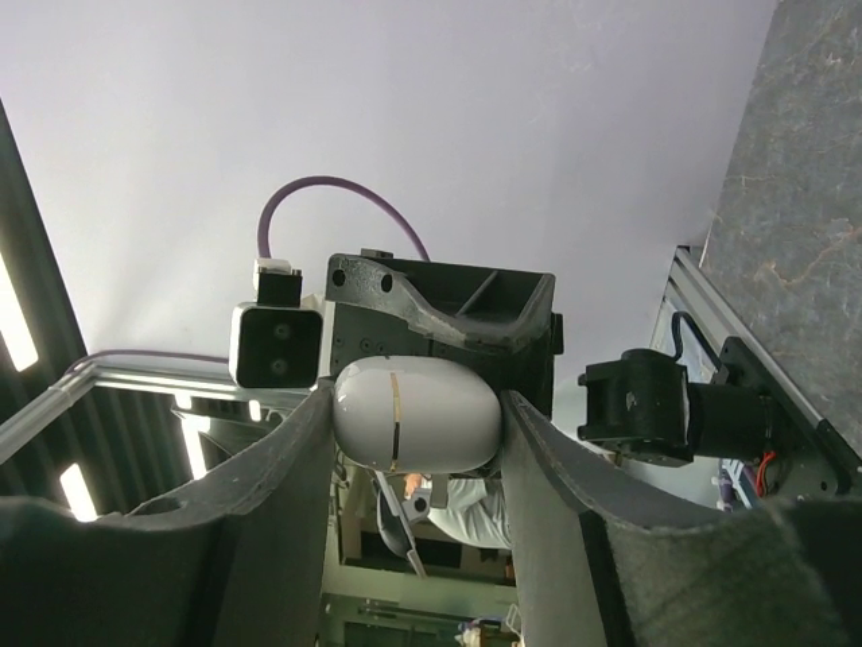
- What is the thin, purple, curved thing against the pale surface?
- A cable
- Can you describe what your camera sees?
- Two dark gripper fingers pinch a glossy white rounded object with a gold stripe, with black robot hardware, a purple cable, a pale surface, ceiling lights and part of a person in the background.
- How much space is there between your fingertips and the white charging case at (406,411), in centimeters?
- 1.7 cm
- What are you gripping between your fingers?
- A glossy white rounded object
